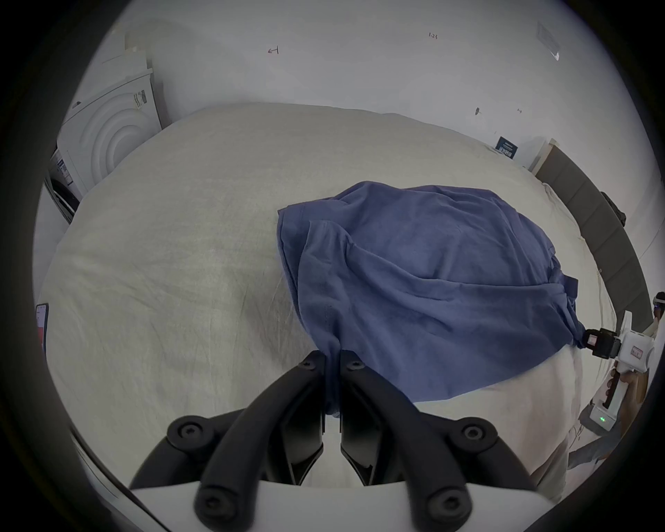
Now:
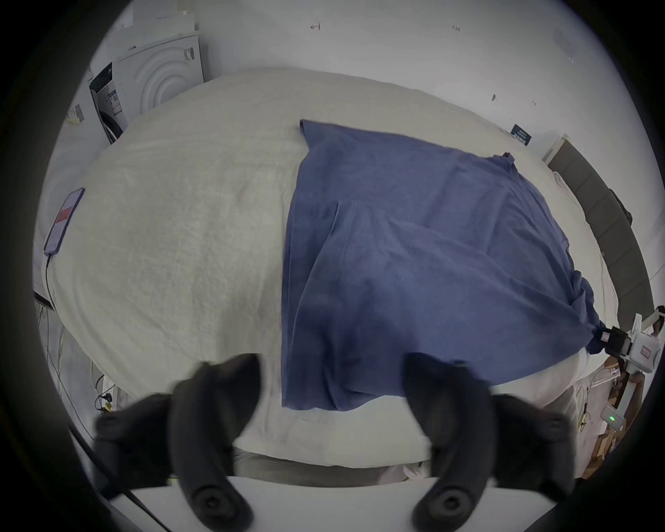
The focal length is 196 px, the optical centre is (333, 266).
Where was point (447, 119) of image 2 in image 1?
[435, 158]
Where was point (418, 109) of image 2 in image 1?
[399, 154]
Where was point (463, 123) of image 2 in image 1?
[452, 157]
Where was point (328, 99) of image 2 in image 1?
[279, 168]
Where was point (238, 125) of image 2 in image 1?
[161, 252]
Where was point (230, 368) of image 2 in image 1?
on the gripper
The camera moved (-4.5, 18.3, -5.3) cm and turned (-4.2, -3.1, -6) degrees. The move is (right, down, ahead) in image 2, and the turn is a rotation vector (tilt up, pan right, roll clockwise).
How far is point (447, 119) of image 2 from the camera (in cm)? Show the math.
Same point in image 1: (435, 158)
Lens distortion: too large to triangulate
Depth ≈ 42.3 cm
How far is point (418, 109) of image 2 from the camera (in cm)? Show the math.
Same point in image 1: (399, 154)
Lens distortion: too large to triangulate
Depth ≈ 40.4 cm
